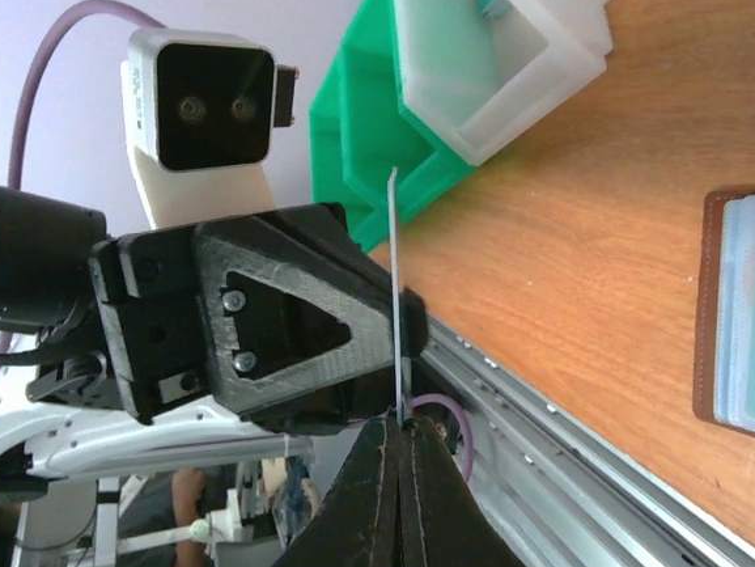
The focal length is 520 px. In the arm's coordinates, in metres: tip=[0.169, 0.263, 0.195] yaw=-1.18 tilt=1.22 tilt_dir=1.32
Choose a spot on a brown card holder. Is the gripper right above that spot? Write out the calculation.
Brown card holder: pixel (715, 202)
Going straight down, the gripper lands: right of the image
Gap right in the image ≈ -0.055 m
Gap up in the image ≈ 0.079 m
Image right, in the arm's axes = (cos(yaw), sin(yaw)) = (cos(-1.18), sin(-1.18)) = (0.381, -0.925)
Image up, in the arm's axes = (-sin(yaw), cos(yaw)) = (0.925, 0.381)
Move = gap right × image right + gap up × image up = -0.055 × (0.381, -0.925) + 0.079 × (0.925, 0.381) = (0.052, 0.081) m
Target = tip + move = (0.169, 0.263) + (0.052, 0.081) = (0.221, 0.344) m
Length of the move = √(0.052² + 0.081²) = 0.096 m
Lined up (within 0.02 m)? 0.096 ≥ 0.02, so no
